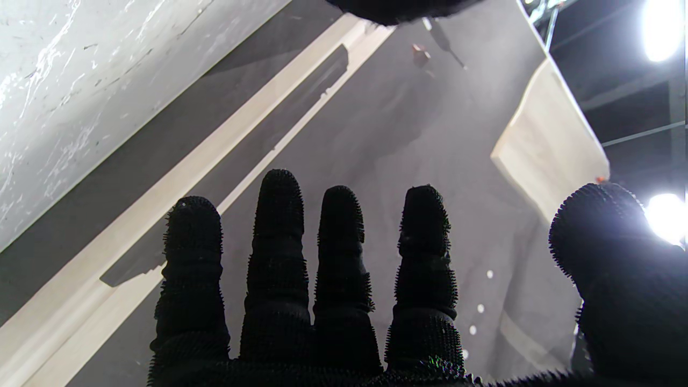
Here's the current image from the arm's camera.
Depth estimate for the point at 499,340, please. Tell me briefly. I'd say 29.3 inches.
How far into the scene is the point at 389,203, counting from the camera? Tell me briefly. The point at 389,203 sits about 25.4 inches away.
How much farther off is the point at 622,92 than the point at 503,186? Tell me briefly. Around 72.6 inches, I think.
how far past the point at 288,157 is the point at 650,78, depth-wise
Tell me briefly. Estimated 77.1 inches.
